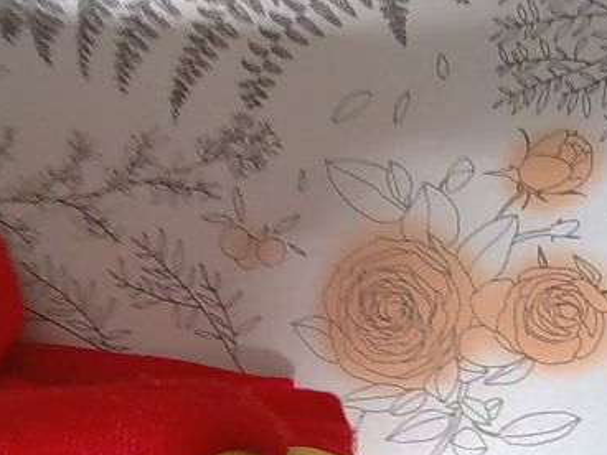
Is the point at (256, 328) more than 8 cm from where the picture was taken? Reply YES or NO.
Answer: YES
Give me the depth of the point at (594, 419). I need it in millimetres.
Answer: 173 mm
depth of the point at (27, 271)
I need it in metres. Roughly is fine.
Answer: 0.19 m
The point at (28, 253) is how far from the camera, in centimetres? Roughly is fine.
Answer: 19 cm
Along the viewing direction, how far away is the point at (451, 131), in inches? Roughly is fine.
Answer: 7 in
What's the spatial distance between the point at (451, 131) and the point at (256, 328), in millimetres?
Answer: 77 mm
